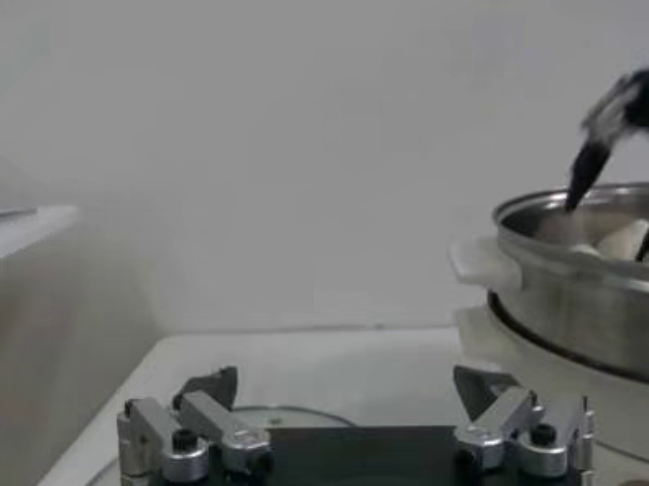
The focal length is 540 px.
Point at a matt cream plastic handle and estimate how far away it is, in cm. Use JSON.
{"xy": [483, 266], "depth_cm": 39.3}
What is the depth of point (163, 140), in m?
0.72
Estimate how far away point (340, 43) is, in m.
0.67
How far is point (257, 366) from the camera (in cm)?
68.3
